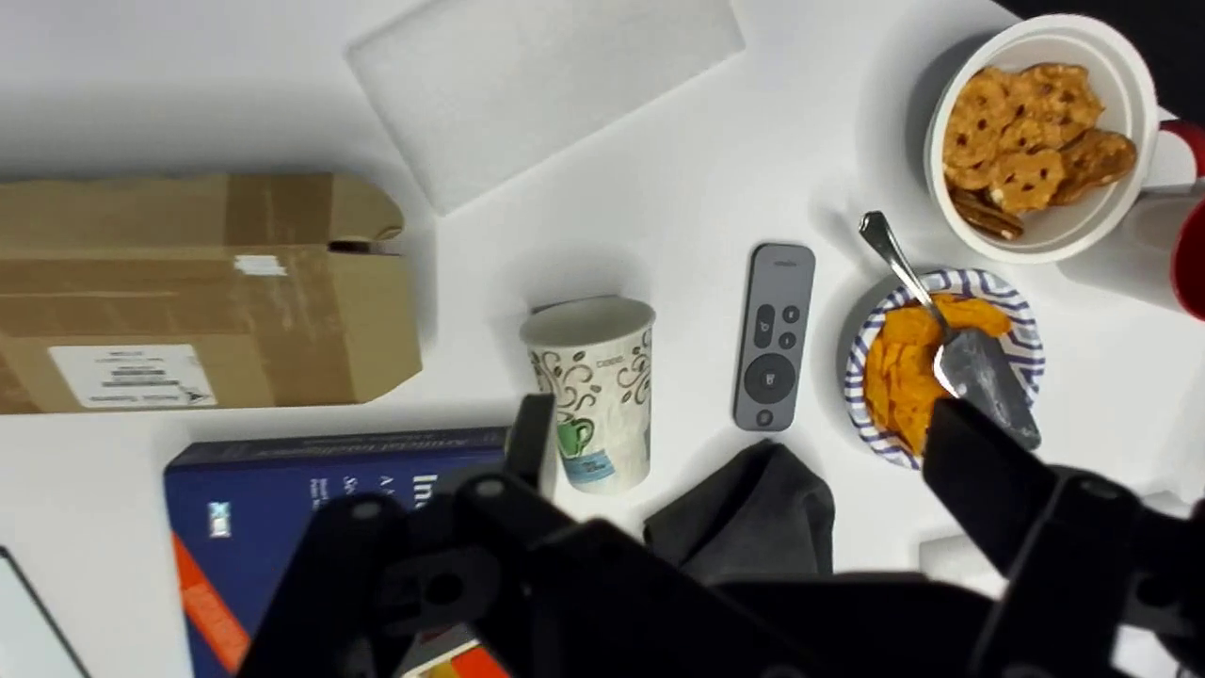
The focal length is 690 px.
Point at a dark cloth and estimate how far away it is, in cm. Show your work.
Location: (753, 518)
Edges: (643, 521), (834, 503)
Size in the image = sqrt((834 - 643)**2 + (521 - 503)**2) = 192 px
True size ~ 14.3 cm
Distance = focal length * true size / size in the image = 690 * 14.3 / 192 = 51.4 cm
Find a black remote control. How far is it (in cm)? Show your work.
Location: (775, 337)
Edges: (761, 430), (785, 243)
Size in the image = sqrt((785 - 761)**2 + (430 - 243)**2) = 189 px
True size ~ 14.0 cm
Distance = focal length * true size / size in the image = 690 * 14.0 / 189 = 51.1 cm
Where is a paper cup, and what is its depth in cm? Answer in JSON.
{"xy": [598, 405], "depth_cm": 42.8}
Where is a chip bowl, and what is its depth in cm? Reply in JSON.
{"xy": [851, 376], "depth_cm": 48.9}
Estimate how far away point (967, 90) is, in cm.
45.6
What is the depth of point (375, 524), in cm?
10.4
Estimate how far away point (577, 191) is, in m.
0.469
